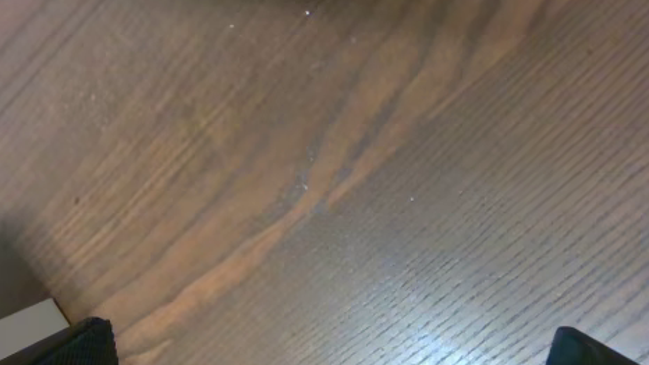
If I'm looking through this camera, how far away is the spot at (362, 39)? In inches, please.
Approximately 9.8 inches

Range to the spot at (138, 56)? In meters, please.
Approximately 0.282 meters

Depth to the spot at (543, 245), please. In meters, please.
Approximately 0.236 meters

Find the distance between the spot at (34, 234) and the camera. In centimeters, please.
Approximately 31.4 centimeters

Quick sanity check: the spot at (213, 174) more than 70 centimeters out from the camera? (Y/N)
N

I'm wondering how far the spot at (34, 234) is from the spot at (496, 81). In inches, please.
Approximately 12.5 inches

